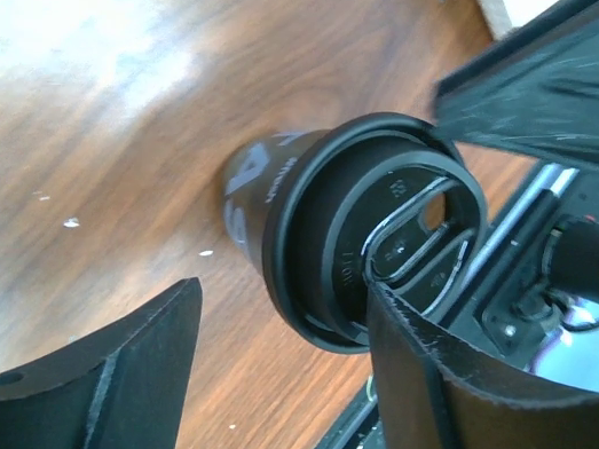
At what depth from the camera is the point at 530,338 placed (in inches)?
15.96

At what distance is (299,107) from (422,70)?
9.2 centimetres

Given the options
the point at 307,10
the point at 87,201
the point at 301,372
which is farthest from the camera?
the point at 301,372

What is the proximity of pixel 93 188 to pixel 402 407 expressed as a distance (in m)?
0.162

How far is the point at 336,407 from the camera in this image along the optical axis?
310mm

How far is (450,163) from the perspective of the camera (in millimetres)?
150

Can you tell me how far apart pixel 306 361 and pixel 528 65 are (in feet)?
0.706

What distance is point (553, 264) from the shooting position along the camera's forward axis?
14.48 inches

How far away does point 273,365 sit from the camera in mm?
272

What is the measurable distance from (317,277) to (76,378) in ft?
0.259

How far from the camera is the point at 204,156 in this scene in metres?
0.219

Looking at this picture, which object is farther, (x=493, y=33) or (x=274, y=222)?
(x=493, y=33)

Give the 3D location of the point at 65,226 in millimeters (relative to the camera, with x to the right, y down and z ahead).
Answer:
(-102, 1, 195)

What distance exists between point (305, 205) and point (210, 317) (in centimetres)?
12.5

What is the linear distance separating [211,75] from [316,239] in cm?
11.6

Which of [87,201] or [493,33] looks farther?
[493,33]

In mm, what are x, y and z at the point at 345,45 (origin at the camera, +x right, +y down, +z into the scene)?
(25, -99, 244)

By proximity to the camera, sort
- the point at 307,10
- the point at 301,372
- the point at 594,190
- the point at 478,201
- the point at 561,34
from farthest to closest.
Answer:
the point at 594,190 > the point at 301,372 > the point at 307,10 > the point at 478,201 > the point at 561,34

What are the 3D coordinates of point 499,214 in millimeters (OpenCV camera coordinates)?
(161, -8, 355)

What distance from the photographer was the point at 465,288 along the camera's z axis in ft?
1.193

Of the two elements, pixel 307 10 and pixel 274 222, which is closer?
pixel 274 222

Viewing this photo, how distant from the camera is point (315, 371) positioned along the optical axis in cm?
29.1

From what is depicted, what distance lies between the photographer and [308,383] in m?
0.291
